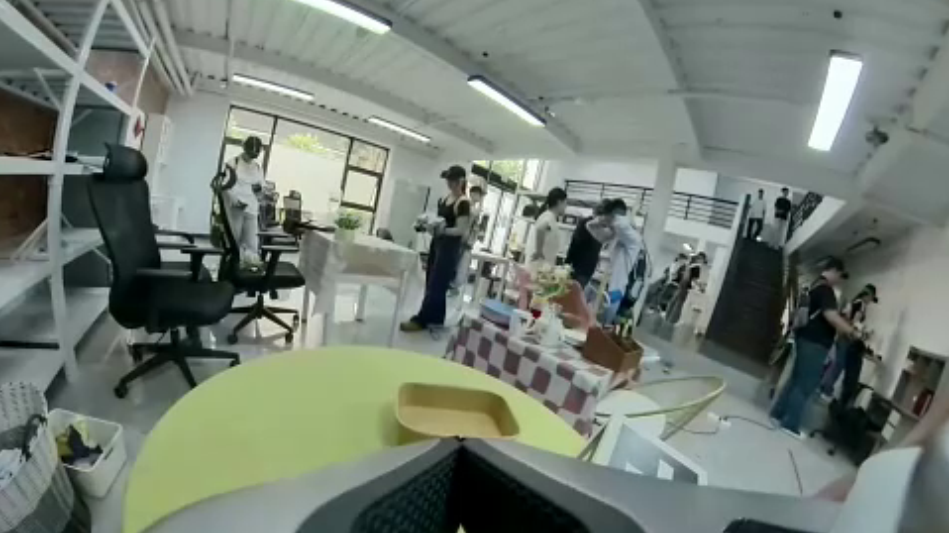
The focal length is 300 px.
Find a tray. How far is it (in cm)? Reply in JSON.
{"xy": [428, 411], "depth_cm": 43.5}
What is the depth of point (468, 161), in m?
5.344
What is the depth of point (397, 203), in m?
5.275
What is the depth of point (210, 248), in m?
1.454
